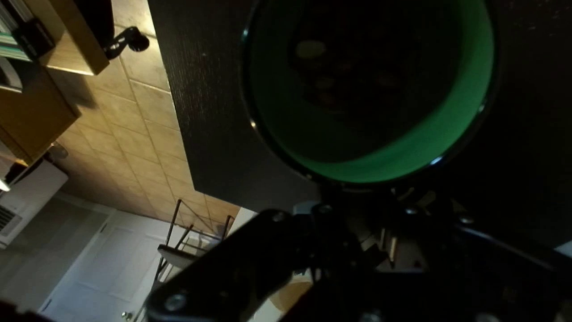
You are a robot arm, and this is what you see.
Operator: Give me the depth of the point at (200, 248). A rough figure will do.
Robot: I'd say 3.2 m.
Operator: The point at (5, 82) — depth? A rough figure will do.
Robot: The point at (5, 82) sits about 0.5 m away.
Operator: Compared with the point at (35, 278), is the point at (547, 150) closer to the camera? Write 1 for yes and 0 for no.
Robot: 1
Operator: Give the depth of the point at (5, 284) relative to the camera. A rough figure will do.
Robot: The depth is 3.3 m.
